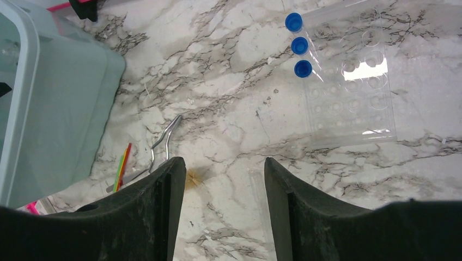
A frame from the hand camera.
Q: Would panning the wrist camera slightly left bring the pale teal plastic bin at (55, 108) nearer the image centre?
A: yes
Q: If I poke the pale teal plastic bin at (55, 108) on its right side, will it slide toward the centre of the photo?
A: no
